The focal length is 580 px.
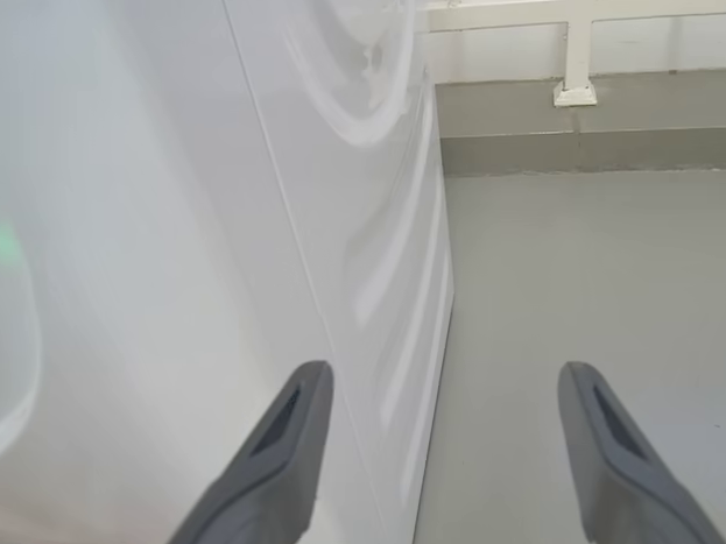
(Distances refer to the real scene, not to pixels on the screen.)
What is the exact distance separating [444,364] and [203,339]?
442 mm

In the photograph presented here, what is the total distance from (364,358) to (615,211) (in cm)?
61.4

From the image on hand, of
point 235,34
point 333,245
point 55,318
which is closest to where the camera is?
point 235,34

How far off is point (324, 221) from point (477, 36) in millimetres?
797

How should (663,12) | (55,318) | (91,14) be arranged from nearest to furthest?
(91,14) → (55,318) → (663,12)

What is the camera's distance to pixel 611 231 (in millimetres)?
759

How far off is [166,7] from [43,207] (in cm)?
7.3

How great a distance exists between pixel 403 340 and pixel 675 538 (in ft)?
1.181

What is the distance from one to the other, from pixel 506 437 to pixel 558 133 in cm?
52.2

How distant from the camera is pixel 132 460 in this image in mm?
271

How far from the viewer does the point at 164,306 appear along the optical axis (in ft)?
0.649

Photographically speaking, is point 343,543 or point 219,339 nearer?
point 219,339

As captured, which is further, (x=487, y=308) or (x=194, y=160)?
(x=487, y=308)

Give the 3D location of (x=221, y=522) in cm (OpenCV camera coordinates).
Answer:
(-1.7, 3.0, 6.9)

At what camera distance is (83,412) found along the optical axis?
253mm

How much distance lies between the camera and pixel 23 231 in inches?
7.47

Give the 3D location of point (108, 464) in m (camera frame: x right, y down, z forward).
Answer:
(-0.120, 0.092, 0.279)

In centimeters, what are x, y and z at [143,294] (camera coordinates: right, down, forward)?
(-7.2, 0.8, 19.6)

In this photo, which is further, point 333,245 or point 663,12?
point 663,12

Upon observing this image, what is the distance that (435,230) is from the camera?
0.555 metres

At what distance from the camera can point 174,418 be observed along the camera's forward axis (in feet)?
0.792

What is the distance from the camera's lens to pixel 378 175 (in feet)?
1.142

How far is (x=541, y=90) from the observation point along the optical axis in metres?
0.983
